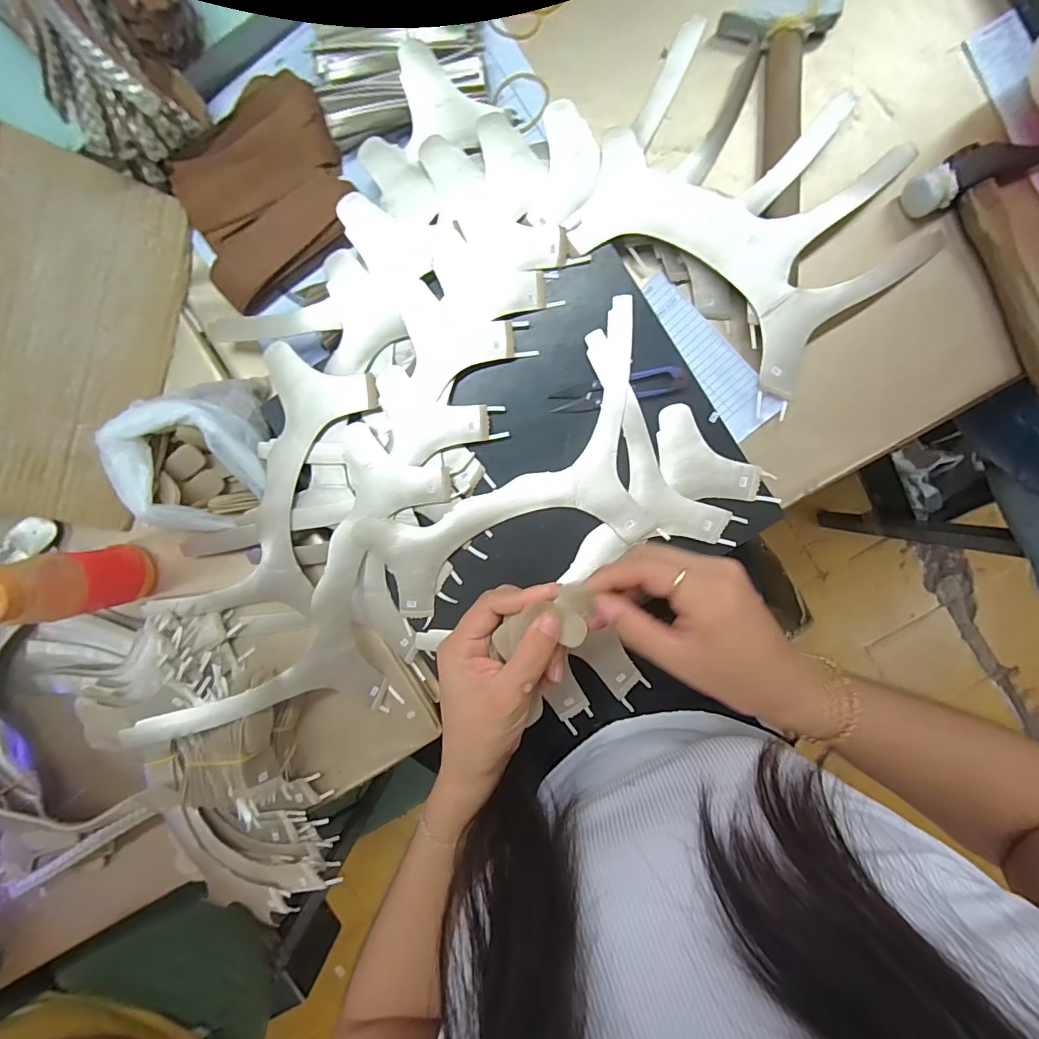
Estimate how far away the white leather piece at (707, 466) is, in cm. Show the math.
Edges: (659, 411), (764, 498)
Actual size parallel to the image plane ≈ 10.5 cm
Apparent size = √((764 - 659)² + (498 - 411)²) = 136 px
Focal length ≈ 470 px
Distance from the camera = focal length × actual size / apparent size = 470 × 10.5 / 136 = 36.3 cm
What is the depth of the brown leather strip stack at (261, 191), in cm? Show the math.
Edges: (239, 98), (314, 268)
Actual size parallel to the image plane ≈ 14.9 cm
Apparent size = √((314 - 239)² + (268 - 98)²) = 186 px
Distance from the camera = focal length × actual size / apparent size = 470 × 14.9 / 186 = 37.7 cm
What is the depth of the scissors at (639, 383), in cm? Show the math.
Edges: (553, 406), (688, 378)
Actual size parallel to the image plane ≈ 10.4 cm
Apparent size = √((688 - 553)² + (406 - 378)²) = 138 px
Distance from the camera = focal length × actual size / apparent size = 470 × 10.4 / 138 = 35.4 cm
